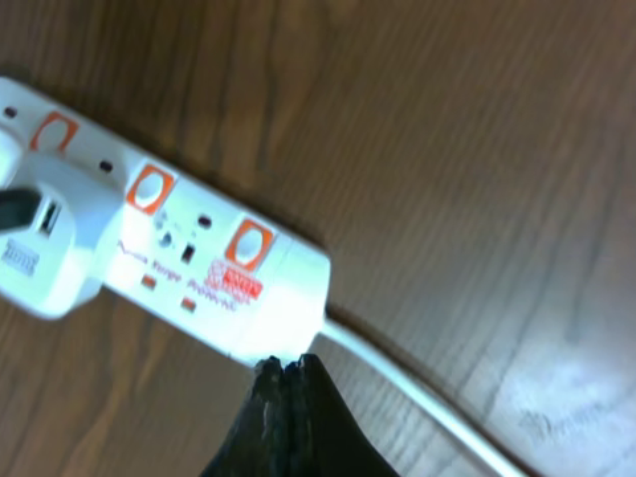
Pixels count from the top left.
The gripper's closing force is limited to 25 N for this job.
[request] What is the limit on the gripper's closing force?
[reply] The closing force is limited to 25 N.
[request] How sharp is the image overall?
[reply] Soft and somewhat blurry.
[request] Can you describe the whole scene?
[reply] A white power strip with orange-framed switches lies diagonally on a brown wood-grain surface, with a white adapter plugged in at the left. A white cord runs from the strip toward the bottom right. A dark, pointed shape, likely the gripper, enters from the bottom edge.
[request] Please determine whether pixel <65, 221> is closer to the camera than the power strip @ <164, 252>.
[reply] Yep.
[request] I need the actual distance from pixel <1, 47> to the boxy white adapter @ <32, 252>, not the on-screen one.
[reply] 5.0 inches.
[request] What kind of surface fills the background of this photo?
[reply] It is a brown surface with a wood-grain look.
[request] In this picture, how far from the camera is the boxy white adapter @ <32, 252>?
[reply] 6.6 inches.
